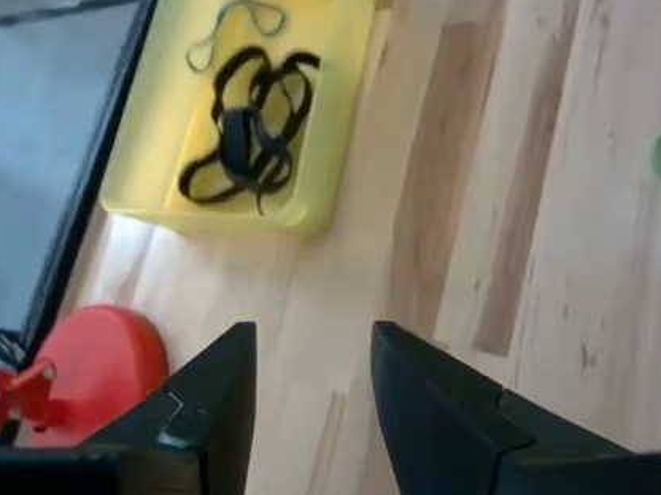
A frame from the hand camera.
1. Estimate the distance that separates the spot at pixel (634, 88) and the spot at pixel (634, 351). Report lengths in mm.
155 mm
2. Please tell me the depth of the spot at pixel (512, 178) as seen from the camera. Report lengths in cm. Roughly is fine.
34 cm
